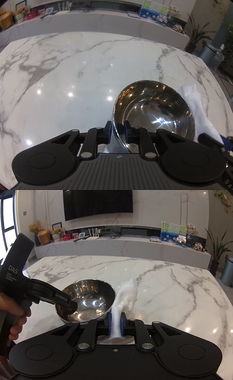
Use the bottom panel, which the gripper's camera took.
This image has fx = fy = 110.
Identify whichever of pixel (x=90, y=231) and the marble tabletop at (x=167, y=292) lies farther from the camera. Pixel (x=90, y=231).
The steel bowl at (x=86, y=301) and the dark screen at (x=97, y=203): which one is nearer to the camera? The steel bowl.
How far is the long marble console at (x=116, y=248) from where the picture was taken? 143.3 centimetres.
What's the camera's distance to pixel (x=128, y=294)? 14.8 centimetres.
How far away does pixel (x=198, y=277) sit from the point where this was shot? 38.3 centimetres.
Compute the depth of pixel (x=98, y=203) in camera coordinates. 123.7 centimetres.
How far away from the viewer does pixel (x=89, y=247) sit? 152.9 centimetres.
